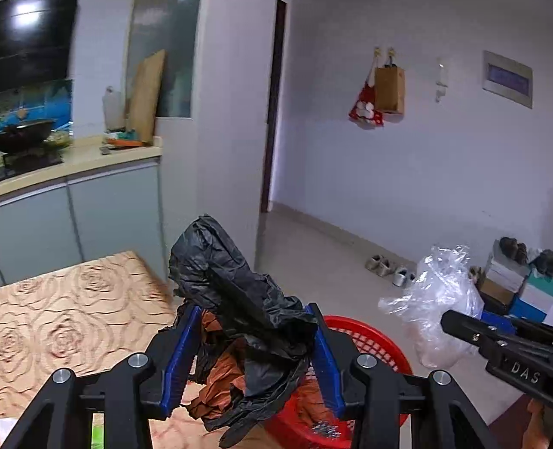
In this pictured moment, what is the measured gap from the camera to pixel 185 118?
2.585ft

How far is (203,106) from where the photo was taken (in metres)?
0.742

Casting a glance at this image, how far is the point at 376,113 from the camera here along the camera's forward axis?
1635 mm

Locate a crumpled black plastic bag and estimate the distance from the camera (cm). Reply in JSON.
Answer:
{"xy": [242, 300], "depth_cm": 9.3}

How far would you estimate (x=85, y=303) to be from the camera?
0.301 metres

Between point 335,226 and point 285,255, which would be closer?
point 285,255

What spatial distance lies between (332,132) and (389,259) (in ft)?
3.467

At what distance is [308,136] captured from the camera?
2111mm

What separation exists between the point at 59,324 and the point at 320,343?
0.363 m

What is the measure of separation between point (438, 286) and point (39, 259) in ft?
3.584

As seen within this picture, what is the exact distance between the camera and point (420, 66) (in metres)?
1.349

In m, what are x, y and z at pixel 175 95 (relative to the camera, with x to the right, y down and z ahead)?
(-0.348, -0.472, 0.822)

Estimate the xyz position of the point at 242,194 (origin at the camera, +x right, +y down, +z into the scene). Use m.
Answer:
(-0.128, -0.116, 1.011)

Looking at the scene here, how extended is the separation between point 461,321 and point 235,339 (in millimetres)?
160

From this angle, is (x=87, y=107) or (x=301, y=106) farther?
(x=301, y=106)

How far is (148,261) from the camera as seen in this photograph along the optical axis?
1079 millimetres

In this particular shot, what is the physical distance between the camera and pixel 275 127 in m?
2.226

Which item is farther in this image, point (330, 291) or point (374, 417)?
point (330, 291)
